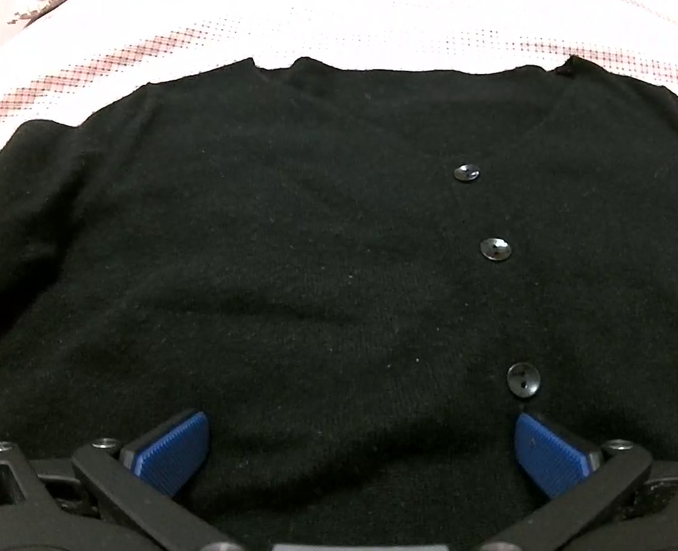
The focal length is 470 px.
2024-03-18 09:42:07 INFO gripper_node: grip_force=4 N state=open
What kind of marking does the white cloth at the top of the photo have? It has bands of small reddish dots or checks on a white background.
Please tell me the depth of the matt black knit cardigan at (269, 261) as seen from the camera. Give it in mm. The matt black knit cardigan at (269, 261) lies at roughly 177 mm from the camera.
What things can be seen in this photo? A black buttoned top, a white and red patterned cloth, and two gripper fingers with blue pads are in view.
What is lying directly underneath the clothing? A patterned pale cloth.
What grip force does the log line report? The log line reports a grip force of 4 N.
